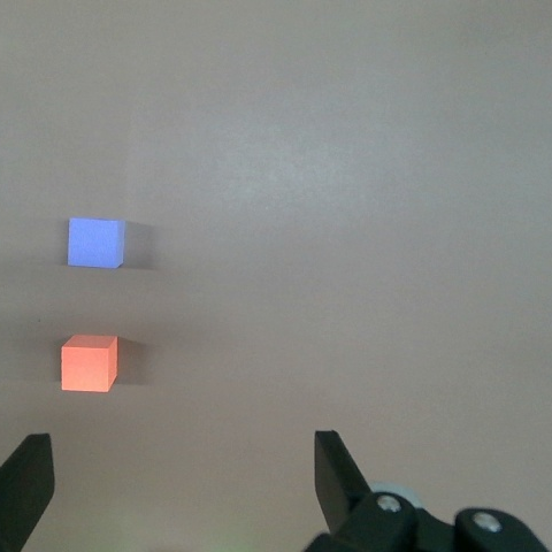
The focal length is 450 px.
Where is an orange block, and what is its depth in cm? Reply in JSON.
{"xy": [89, 355], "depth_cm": 58.3}
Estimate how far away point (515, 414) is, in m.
0.67
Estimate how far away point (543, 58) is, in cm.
58.6
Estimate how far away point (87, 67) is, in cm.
57.8
